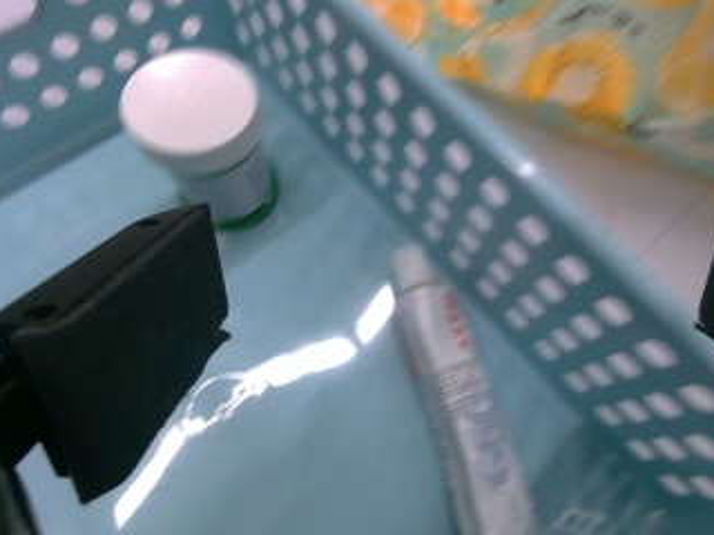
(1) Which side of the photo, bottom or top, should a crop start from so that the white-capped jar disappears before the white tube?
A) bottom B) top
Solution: B
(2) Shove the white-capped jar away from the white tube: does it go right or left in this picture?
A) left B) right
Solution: A
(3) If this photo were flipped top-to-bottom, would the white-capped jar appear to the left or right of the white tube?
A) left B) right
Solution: A
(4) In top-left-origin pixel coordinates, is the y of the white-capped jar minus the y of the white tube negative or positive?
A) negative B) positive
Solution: A
